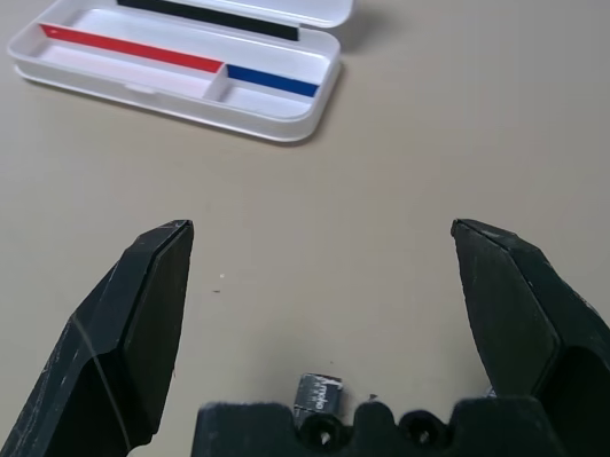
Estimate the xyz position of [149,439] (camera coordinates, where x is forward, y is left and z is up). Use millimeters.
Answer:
(88, 30, -41)

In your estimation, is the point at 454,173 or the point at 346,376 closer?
the point at 346,376

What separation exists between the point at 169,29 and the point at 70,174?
0.132 m

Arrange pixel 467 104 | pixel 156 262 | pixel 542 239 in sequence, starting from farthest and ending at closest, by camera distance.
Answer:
1. pixel 467 104
2. pixel 542 239
3. pixel 156 262

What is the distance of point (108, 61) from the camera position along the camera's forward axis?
273 mm

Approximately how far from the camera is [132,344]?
0.078 meters

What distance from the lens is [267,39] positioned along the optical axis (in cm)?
28.9

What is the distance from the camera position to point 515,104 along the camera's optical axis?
27.1 centimetres

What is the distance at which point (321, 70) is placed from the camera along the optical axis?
0.895ft

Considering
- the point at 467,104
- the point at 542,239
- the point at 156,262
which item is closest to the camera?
the point at 156,262

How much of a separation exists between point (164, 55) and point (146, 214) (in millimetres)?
117

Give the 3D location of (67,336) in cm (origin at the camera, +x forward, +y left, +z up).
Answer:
(7.6, 4.0, -1.8)

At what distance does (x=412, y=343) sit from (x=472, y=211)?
0.257 feet

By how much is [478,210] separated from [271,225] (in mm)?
103

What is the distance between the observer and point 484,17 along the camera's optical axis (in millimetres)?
322

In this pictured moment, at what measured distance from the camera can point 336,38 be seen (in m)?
0.302

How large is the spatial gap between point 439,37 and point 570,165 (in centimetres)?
12.5

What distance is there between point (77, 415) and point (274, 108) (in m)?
0.213

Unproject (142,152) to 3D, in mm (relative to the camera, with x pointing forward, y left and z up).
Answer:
(236, 87, 40)

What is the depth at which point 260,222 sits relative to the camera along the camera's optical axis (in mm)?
218

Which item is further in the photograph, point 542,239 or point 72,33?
point 72,33

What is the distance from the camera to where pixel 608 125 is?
10.41 inches

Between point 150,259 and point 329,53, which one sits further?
point 329,53
